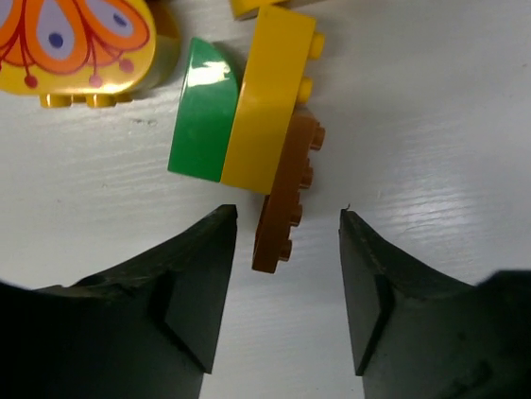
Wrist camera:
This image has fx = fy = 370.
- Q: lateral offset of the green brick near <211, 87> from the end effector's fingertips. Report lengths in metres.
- 0.024 m to the left.
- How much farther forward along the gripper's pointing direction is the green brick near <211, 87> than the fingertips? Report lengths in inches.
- 0.8 in.
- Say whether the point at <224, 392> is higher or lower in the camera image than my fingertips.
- Lower.
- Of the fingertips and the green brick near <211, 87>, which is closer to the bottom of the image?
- The fingertips.
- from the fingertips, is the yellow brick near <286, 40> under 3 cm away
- No.
